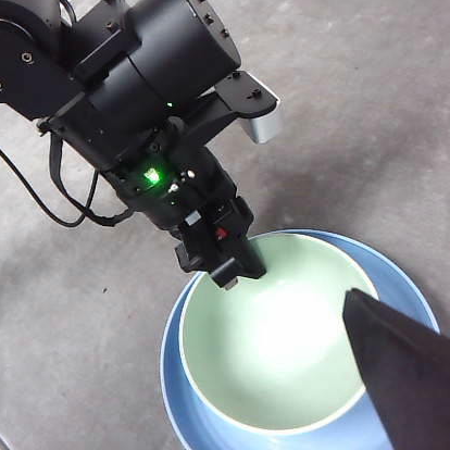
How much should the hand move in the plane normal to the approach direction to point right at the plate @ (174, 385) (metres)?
It's 0.008 m right and 0.205 m down in the gripper's frame.

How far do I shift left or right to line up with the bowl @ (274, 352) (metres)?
About 0.084 m right.

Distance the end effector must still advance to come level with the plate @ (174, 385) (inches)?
Roughly 7.5 in ahead of the tips.

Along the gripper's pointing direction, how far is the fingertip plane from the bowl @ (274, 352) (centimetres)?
Something like 19.8 cm.

